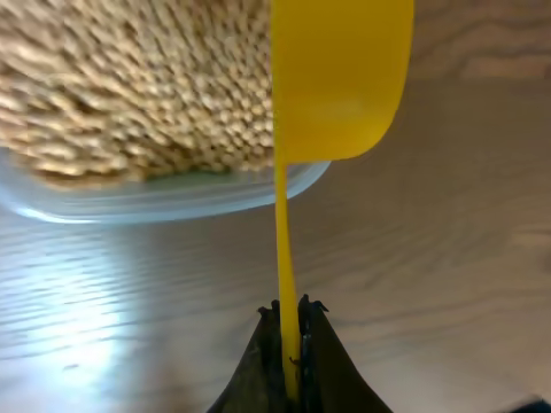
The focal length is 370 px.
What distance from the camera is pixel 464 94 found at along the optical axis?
30.5 cm

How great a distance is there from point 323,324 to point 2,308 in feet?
0.756

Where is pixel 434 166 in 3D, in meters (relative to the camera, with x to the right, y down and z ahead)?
(0.137, -0.034, 0.318)

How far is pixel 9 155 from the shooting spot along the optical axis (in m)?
0.146

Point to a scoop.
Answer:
[341, 79]

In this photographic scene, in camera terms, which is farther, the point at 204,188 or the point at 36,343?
the point at 36,343

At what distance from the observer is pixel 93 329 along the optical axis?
252 millimetres

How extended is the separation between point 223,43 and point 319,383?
17.1cm

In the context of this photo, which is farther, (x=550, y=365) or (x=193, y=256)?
(x=550, y=365)

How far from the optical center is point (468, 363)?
0.440 m

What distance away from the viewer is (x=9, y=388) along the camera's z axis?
243 mm

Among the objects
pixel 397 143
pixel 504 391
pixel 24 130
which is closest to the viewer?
pixel 24 130

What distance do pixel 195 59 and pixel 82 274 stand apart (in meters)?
0.153

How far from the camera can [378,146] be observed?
289 millimetres

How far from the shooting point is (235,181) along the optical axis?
19.3 cm

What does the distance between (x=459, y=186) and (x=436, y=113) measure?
7.8 centimetres

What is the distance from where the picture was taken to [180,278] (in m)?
0.263

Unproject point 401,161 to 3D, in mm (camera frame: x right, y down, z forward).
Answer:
(103, -37, 302)

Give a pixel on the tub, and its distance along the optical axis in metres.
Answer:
(147,209), 0.169 metres
